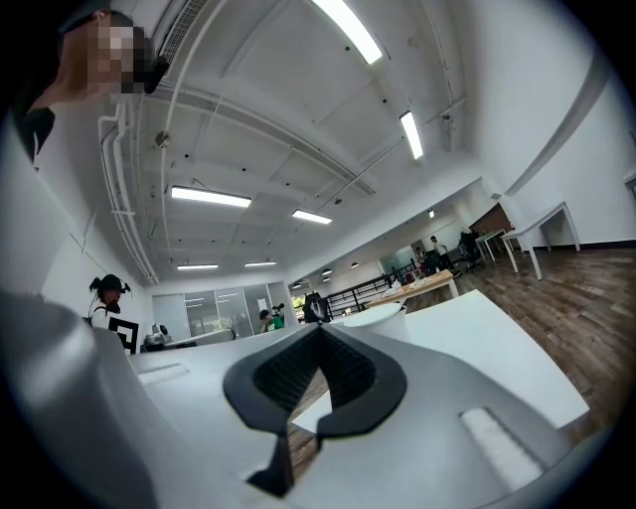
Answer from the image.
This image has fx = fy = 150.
1. Tell me the distance between the camera and pixel <189, 195>. Tell me briefly.
5.2 feet.
2. i need the depth for pixel <420, 240>
Tell me briefly.
Approximately 16.2 feet.
3. Let me know the depth of pixel <373, 259>. Tell me briefly.
Estimated at 18.2 feet.
4. Give me the range from the camera to pixel <454, 225>. Tell me briefly.
About 14.4 feet.
